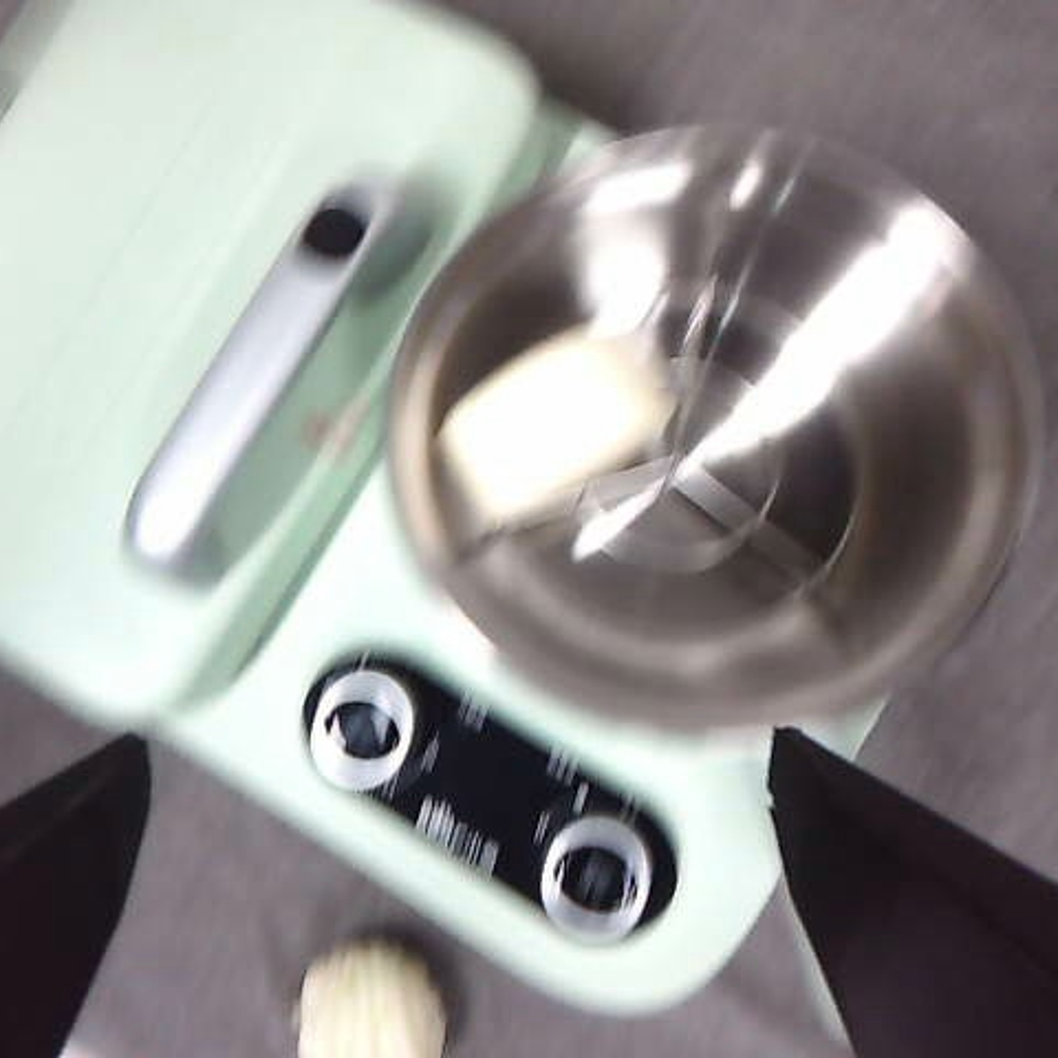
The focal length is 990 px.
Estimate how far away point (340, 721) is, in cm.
31.1
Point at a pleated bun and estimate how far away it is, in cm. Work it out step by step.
Location: (371, 1003)
Edges: (300, 998), (441, 998)
Span in pixels = 441 - 300 = 141 px
Physical span: about 5.1 cm
Distance = focal length * physical span / span in pixels = 990 * 5.1 / 141 = 35.8 cm
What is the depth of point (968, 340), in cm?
23.2
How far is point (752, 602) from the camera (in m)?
0.265
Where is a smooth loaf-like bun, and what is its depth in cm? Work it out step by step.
Location: (552, 422)
Edges: (455, 480), (654, 362)
Span in pixels = sqrt((654 - 455)^2 + (480 - 362)^2) = 231 px
Physical span: about 6.2 cm
Distance = focal length * physical span / span in pixels = 990 * 6.2 / 231 = 26.6 cm
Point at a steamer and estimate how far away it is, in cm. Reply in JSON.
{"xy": [882, 554], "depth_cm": 25.2}
